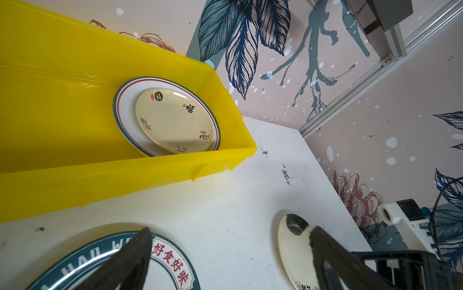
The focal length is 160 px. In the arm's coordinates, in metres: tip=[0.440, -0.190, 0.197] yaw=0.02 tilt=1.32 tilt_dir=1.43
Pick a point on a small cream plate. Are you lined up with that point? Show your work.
Small cream plate: at (174, 121)
Where the gripper would land if it went straight down: (148, 284)
Gap right in the image ≈ -0.040 m (measured in the arm's xy plane; from this camera angle, the point appears right of the landing spot)
Gap up in the image ≈ 0.233 m
Image right, in the arm's axes = (cos(yaw), sin(yaw)) = (cos(0.02), sin(0.02)) = (1.000, 0.020)
Image up, in the arm's axes = (-sin(yaw), cos(yaw)) = (-0.020, 1.000)
Move = gap right * image right + gap up * image up = -0.040 * (1.000, 0.020) + 0.233 * (-0.020, 1.000) = (-0.045, 0.232) m
New position = tip + move = (0.440, -0.190) + (-0.045, 0.232) = (0.395, 0.042) m
Length of the move = sqrt((-0.045)^2 + 0.232^2) = 0.236 m
Lined up (within 0.02 m)? 0.236 >= 0.02, so no
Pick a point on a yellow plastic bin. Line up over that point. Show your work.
Yellow plastic bin: at (73, 145)
Where the gripper would land if it went straight down: (148, 284)
Gap right in the image ≈ -0.152 m
Gap up in the image ≈ 0.132 m
Image right, in the arm's axes = (cos(yaw), sin(yaw)) = (cos(0.02), sin(0.02)) = (1.000, 0.020)
Image up, in the arm's axes = (-sin(yaw), cos(yaw)) = (-0.020, 1.000)
Move = gap right * image right + gap up * image up = -0.152 * (1.000, 0.020) + 0.132 * (-0.020, 1.000) = (-0.155, 0.129) m
New position = tip + move = (0.440, -0.190) + (-0.155, 0.129) = (0.285, -0.061) m
Length of the move = sqrt((-0.155)^2 + 0.129^2) = 0.202 m
Already lined up (within 0.02 m)? 0.202 >= 0.02, so no
